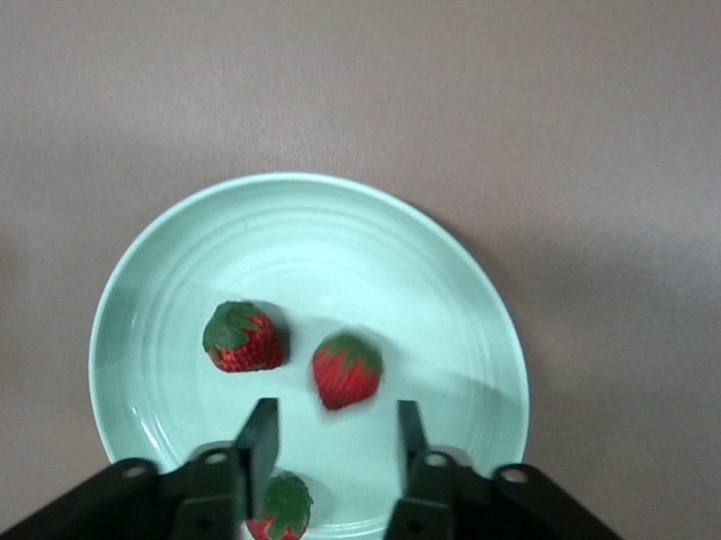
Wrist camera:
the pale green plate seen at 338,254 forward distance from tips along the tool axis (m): 0.04
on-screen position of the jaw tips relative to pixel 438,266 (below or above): below
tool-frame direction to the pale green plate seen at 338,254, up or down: up
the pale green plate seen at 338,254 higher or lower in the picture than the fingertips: higher
